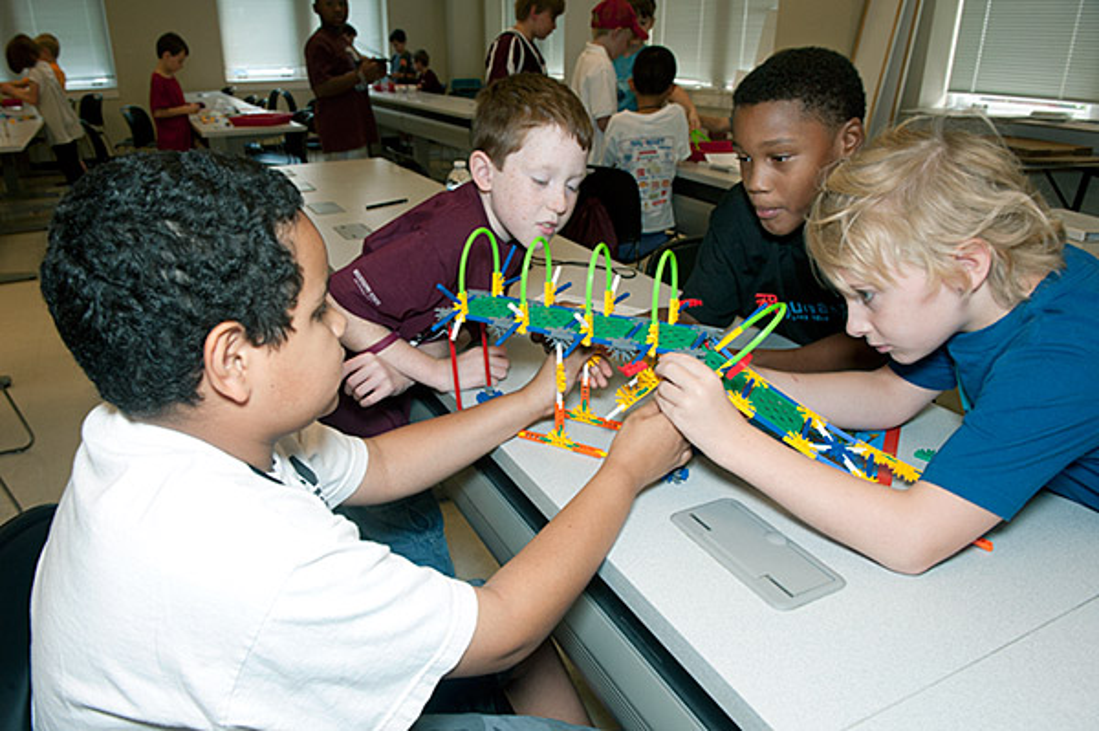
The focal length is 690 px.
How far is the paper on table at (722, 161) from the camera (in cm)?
373.7
